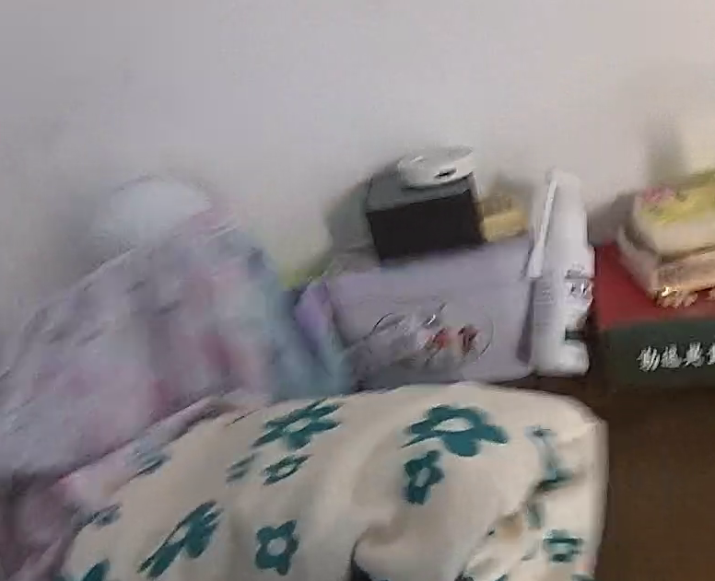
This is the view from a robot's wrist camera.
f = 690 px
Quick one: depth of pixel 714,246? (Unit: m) Somewhere near 0.293 m.
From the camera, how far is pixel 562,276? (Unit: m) 0.308 m.
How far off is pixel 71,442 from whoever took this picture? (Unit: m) Depth: 0.230 m.
